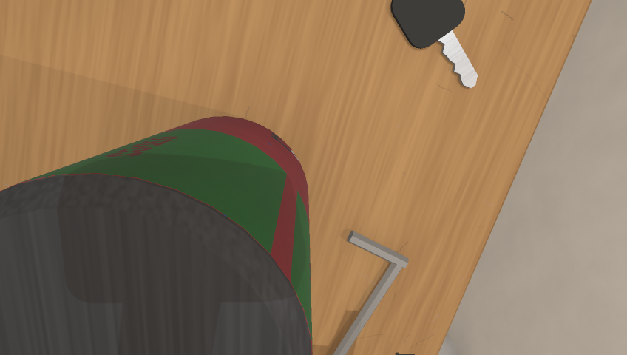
What is the true 3D distance from the hex key at (x=379, y=289) to the can at (x=161, y=249)? Answer in a sentence.
=> Between the hex key at (x=379, y=289) and the can at (x=161, y=249), the distance is 141 mm.
Can you tell how far the hex key at (x=379, y=289) is from the camera? Answer in a sentence.
=> The depth of the hex key at (x=379, y=289) is 179 mm.
Could you check if the can at (x=161, y=249) is closer to the camera than 130 mm? True or false?
=> True
Is distance camera to the point at (x=463, y=269) smaller than 300 mm? True or false?
=> True
